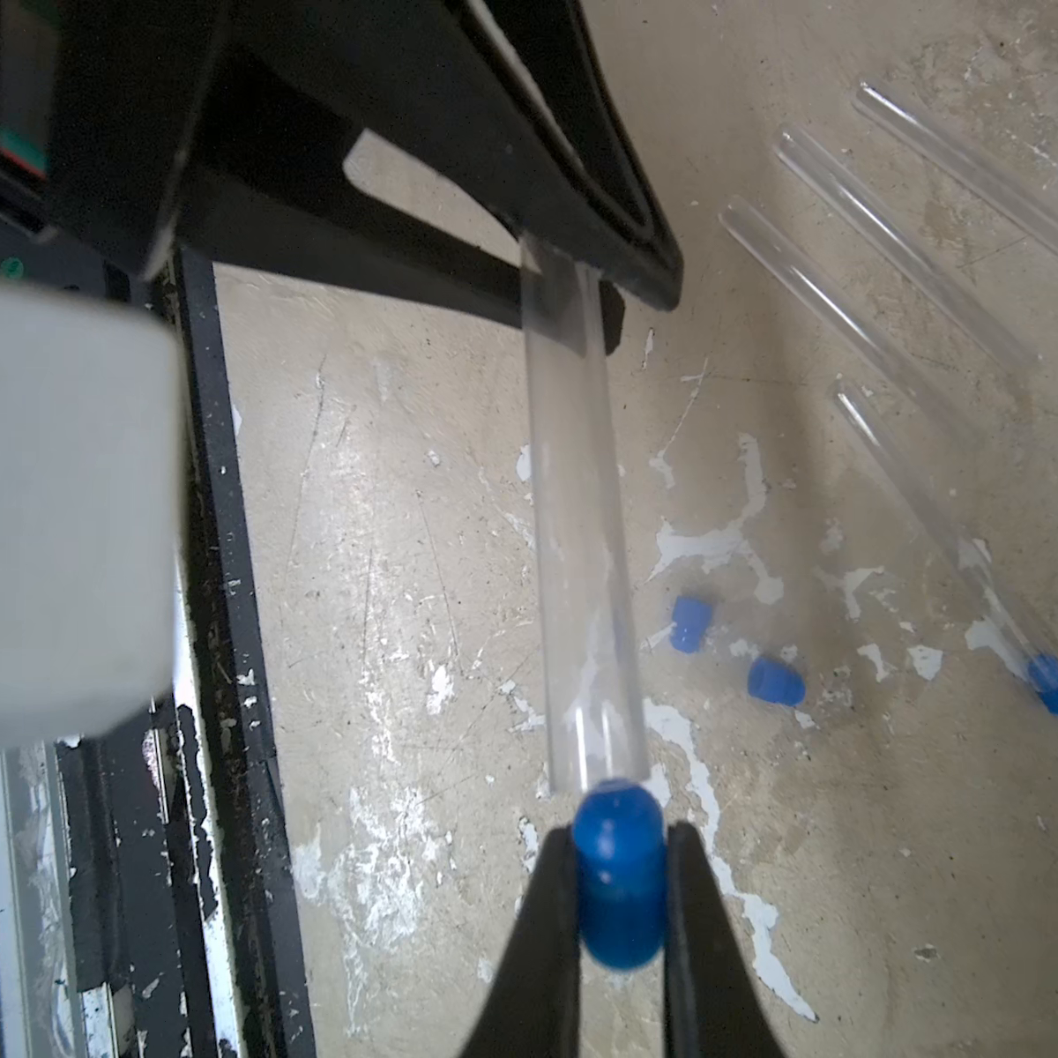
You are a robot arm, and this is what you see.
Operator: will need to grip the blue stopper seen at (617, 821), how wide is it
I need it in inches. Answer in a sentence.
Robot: The blue stopper seen at (617, 821) has a width of 0.5 in.
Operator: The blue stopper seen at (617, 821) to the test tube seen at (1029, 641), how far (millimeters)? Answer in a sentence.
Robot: Measured point to point, the blue stopper seen at (617, 821) and the test tube seen at (1029, 641) are 249 mm apart.
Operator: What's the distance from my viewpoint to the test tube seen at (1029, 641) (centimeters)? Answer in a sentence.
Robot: Along the camera's viewing axis, the test tube seen at (1029, 641) is 25.7 cm out.
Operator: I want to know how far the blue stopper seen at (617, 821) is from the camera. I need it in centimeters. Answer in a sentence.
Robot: The distance between the lens and the blue stopper seen at (617, 821) is 8.5 cm.
